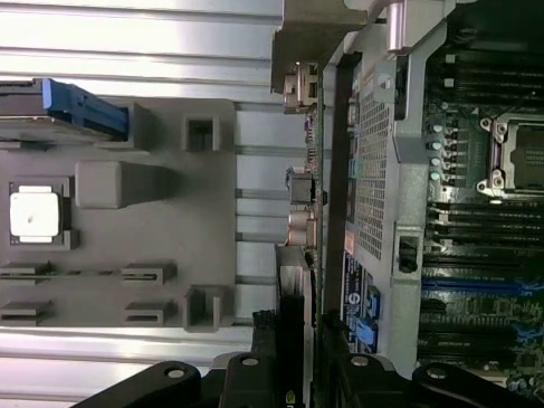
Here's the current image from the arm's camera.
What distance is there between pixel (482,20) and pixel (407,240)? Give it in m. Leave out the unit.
0.178
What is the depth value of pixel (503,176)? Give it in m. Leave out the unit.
0.380
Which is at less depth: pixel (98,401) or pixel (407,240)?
pixel (98,401)
